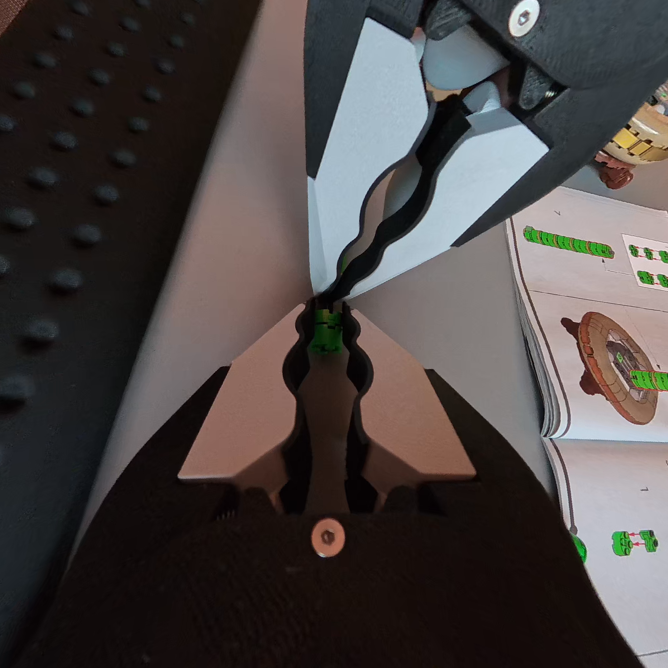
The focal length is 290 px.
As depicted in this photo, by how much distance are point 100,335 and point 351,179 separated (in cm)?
11.2

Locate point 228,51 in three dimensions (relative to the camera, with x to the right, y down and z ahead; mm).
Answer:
(-65, -175, 180)

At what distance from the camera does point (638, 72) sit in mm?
73

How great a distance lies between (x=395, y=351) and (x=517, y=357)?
0.12 m

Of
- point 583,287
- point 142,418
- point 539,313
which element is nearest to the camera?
point 142,418

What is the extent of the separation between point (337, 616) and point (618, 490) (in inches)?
8.05

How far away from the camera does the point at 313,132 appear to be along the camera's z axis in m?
0.09

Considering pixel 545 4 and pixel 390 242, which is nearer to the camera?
pixel 545 4

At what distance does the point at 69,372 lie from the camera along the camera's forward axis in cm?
10.6

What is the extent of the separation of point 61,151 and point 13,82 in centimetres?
4.1

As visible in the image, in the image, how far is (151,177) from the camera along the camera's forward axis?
13.7 cm

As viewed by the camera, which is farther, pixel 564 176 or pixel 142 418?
pixel 142 418

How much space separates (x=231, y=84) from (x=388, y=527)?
0.820ft

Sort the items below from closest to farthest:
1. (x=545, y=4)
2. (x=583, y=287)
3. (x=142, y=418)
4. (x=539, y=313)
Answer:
(x=545, y=4), (x=142, y=418), (x=539, y=313), (x=583, y=287)

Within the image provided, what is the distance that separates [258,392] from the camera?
0.09 metres

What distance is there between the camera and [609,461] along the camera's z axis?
165 mm

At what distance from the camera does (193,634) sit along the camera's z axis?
0.04m

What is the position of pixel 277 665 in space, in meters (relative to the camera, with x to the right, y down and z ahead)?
(-0.007, 0.043, 0.037)

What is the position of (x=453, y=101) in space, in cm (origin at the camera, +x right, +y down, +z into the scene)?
(4.4, -8.6, 10.8)

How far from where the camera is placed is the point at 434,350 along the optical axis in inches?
6.50

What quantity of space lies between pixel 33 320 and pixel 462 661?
15.3 centimetres

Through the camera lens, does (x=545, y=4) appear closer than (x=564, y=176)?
Yes

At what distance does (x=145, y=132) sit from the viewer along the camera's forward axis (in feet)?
0.46
